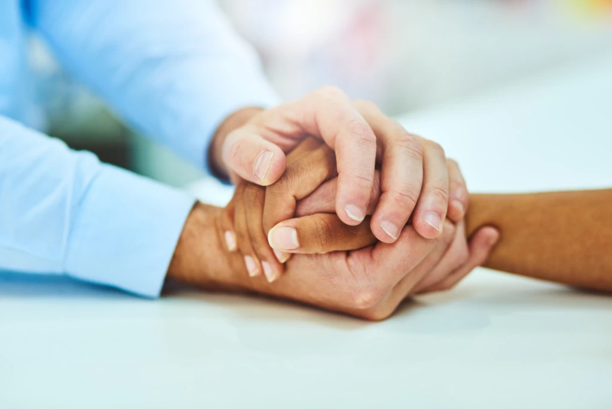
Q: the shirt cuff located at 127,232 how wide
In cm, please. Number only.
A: 7.6
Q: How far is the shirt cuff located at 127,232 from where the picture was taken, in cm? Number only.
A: 51.2
